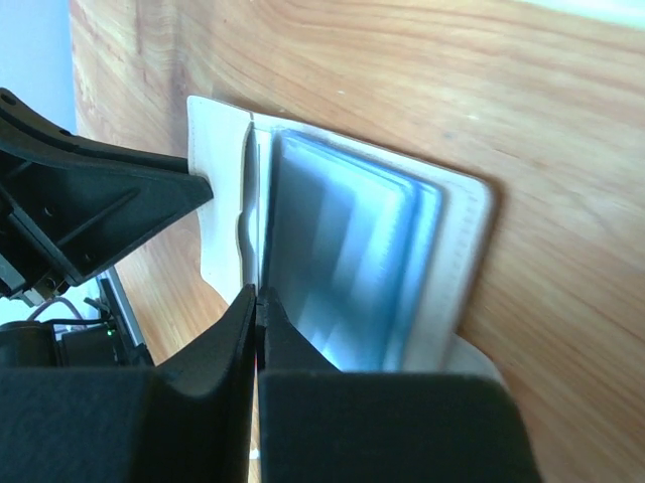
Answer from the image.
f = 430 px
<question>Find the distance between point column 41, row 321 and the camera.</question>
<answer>47.1 cm</answer>
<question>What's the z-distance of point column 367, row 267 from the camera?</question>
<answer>13.6 cm</answer>
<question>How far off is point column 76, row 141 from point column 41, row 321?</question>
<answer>35.8 cm</answer>
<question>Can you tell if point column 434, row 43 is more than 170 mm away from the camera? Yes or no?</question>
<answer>no</answer>
